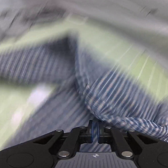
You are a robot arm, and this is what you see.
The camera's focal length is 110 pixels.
Along the camera's viewing axis, point <48, 104> is 7.2 in out.
Of point <122, 55> and point <123, 31>, the one nearer the lens is point <122, 55>.
Looking at point <122, 136> and point <33, 38>, the one further back is point <33, 38>.
